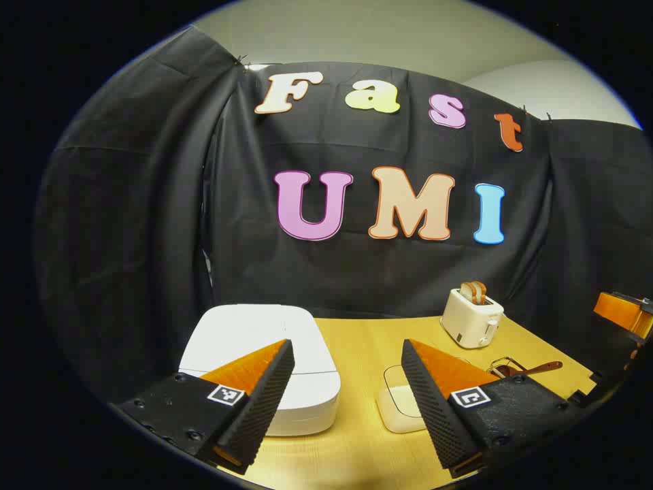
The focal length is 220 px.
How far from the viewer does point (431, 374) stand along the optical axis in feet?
0.273

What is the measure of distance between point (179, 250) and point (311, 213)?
51.0 cm

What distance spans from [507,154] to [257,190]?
1.065 metres

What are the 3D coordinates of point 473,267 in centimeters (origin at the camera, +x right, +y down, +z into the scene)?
(58.8, 10.0, 72.6)

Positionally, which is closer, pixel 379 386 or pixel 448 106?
pixel 379 386

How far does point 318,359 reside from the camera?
269 millimetres

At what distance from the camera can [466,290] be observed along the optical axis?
0.534m

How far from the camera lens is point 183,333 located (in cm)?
65.0

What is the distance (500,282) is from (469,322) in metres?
0.387

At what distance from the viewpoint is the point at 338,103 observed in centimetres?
69.1

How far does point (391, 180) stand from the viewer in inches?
27.86

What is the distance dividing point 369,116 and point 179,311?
1086mm

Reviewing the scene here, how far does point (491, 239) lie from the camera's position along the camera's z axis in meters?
0.683

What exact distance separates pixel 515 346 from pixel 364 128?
1021 millimetres

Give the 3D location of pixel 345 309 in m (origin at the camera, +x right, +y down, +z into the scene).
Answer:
(0.073, 0.294, 0.829)

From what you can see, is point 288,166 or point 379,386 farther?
point 288,166

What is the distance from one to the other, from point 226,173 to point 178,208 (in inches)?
9.22

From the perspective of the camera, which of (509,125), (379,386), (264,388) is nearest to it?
(264,388)

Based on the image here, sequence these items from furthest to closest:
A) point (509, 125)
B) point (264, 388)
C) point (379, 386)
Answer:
point (509, 125) → point (379, 386) → point (264, 388)

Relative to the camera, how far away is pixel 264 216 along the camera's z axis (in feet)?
2.566

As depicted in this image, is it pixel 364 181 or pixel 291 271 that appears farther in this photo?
pixel 291 271

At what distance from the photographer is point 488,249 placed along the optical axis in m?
0.699

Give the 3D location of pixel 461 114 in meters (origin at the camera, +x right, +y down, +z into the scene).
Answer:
(0.547, -0.643, 0.633)
